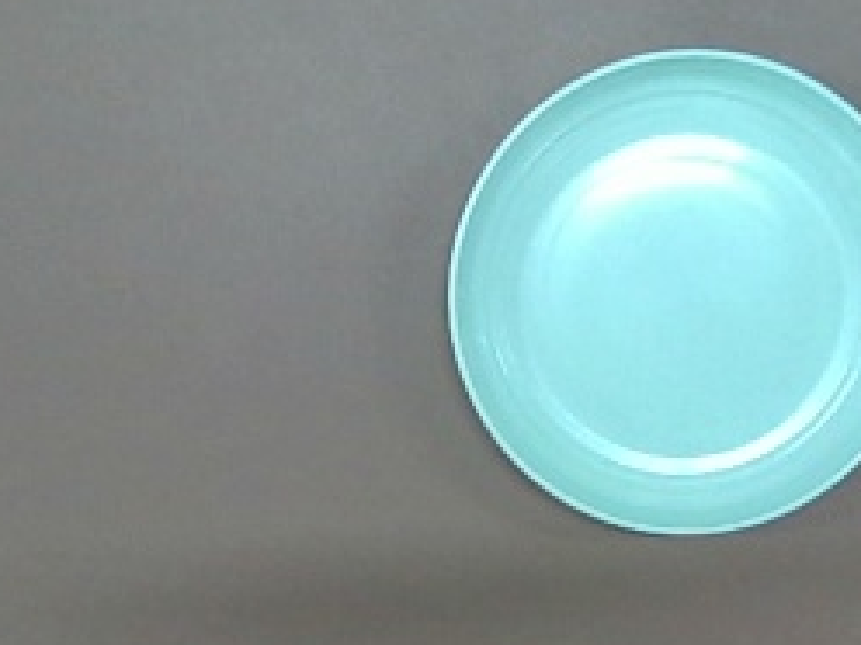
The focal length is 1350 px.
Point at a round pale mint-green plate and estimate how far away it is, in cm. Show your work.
Position in the image: (696, 244)
Opposite edges: (689, 50), (689, 532)
Apparent size = 532 − 50 = 482 px
Actual size ≈ 19.7 cm
Depth = focal length × actual size / apparent size = 1350 × 19.7 / 482 = 55.2 cm
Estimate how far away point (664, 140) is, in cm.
55.6
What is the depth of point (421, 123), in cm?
56.3
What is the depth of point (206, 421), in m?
0.58
